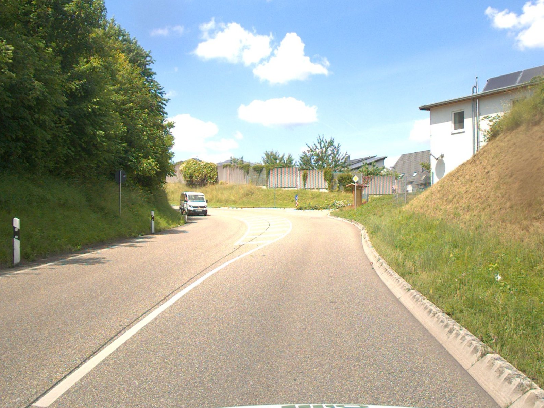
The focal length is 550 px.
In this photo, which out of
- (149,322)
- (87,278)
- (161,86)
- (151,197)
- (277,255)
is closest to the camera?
(149,322)

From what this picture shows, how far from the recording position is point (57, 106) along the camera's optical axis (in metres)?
22.7

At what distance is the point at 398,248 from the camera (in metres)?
14.5

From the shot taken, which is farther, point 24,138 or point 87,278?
point 24,138

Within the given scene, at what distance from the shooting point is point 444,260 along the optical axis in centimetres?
1116

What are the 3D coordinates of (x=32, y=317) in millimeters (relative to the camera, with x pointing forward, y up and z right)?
(7175, -1388, -3060)

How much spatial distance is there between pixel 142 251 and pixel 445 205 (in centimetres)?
966

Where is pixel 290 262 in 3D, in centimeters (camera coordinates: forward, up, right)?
(1404, -143, 49)

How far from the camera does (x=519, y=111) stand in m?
18.2

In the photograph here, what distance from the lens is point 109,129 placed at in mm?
24923

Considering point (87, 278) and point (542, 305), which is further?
point (87, 278)

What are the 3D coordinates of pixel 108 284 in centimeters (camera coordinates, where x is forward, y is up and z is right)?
(994, -137, -292)

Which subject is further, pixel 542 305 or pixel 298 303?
pixel 298 303

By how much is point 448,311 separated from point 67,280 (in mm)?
6964

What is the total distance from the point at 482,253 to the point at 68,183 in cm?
1691

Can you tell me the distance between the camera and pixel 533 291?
716 centimetres

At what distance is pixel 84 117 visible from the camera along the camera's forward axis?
79.6ft

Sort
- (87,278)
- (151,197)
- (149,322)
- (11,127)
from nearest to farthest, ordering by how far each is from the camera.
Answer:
(149,322)
(87,278)
(11,127)
(151,197)

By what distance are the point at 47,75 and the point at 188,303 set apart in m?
14.2

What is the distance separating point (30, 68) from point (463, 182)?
14306 millimetres

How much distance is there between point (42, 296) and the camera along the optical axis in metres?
8.65

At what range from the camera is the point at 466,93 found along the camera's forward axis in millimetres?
30828

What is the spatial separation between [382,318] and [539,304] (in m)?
2.01
